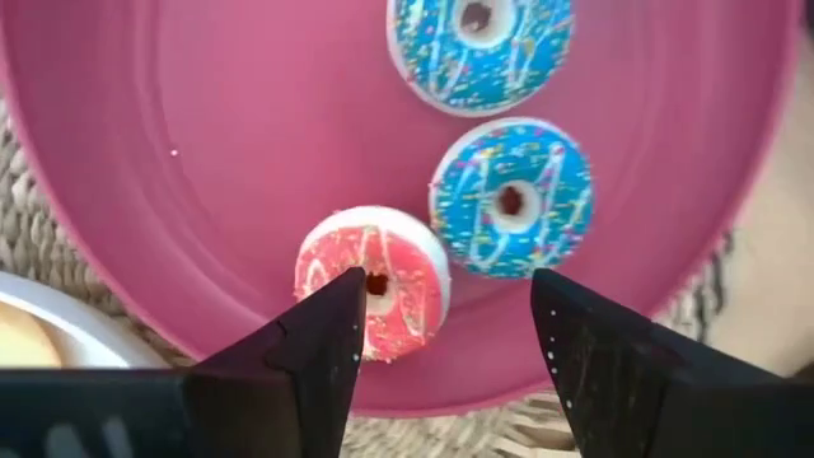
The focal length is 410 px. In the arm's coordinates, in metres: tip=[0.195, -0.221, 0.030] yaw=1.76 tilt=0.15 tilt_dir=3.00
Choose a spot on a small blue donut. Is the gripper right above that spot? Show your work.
Small blue donut: pixel (510, 185)
Where the gripper would land: (440, 285)
Gap right in the image ≈ 0.021 m
Gap up in the image ≈ 0.028 m
Image right, in the arm's axes = (cos(yaw), sin(yaw)) = (cos(1.76), sin(1.76)) = (-0.188, 0.982)
Image up, in the arm's axes = (-sin(yaw), cos(yaw)) = (-0.982, -0.188)
Move = gap right × image right + gap up × image up = 0.021 × (-0.188, 0.982) + 0.028 × (-0.982, -0.188) = (-0.031, 0.015) m
Goal = tip + move = (0.195, -0.221) + (-0.031, 0.015) = (0.164, -0.206) m
Length of the move = √((-0.031)² + 0.015²) = 0.034 m
Lined up (within 0.02 m)? 0.034 ≥ 0.02, so no
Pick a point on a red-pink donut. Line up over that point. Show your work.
Red-pink donut: pixel (372, 237)
Where the gripper would land: (440, 285)
Gap right in the image ≈ -0.020 m
Gap up in the image ≈ 0.015 m
Image right, in the arm's axes = (cos(yaw), sin(yaw)) = (cos(1.76), sin(1.76)) = (-0.188, 0.982)
Image up, in the arm's axes = (-sin(yaw), cos(yaw)) = (-0.982, -0.188)
Move = gap right × image right + gap up × image up = -0.020 × (-0.188, 0.982) + 0.015 × (-0.982, -0.188) = (-0.011, -0.022) m
Goal = tip + move = (0.195, -0.221) + (-0.011, -0.022) = (0.184, -0.243) m
Length of the move = √((-0.011)² + (-0.022)²) = 0.025 m
Lined up to begin with (within 0.02 m)? 0.025 ≥ 0.02, so no
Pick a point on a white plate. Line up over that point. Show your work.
White plate: pixel (94, 342)
Where the gripper would land: (440, 285)
Gap right in the image ≈ -0.101 m
Gap up in the image ≈ -0.017 m
Image right, in the arm's axes = (cos(yaw), sin(yaw)) = (cos(1.76), sin(1.76)) = (-0.188, 0.982)
Image up, in the arm's axes = (-sin(yaw), cos(yaw)) = (-0.982, -0.188)
Move = gap right × image right + gap up × image up = -0.101 × (-0.188, 0.982) + (-0.017) × (-0.982, -0.188) = (0.036, -0.096) m
Goal = tip + move = (0.195, -0.221) + (0.036, -0.096) = (0.231, -0.317) m
Length of the move = √(0.036² + (-0.096)²) = 0.103 m
Lined up to begin with (within 0.02 m)? 0.103 ≥ 0.02, so no
